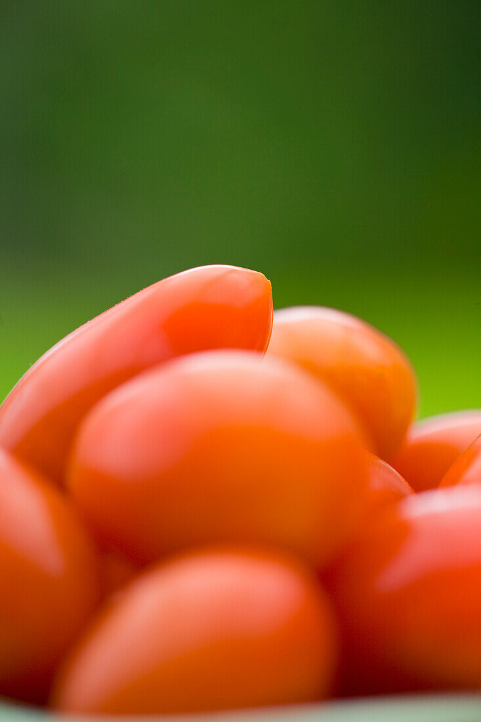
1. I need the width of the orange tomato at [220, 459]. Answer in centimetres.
around 2.1 centimetres
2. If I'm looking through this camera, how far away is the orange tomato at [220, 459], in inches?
around 5.5 inches
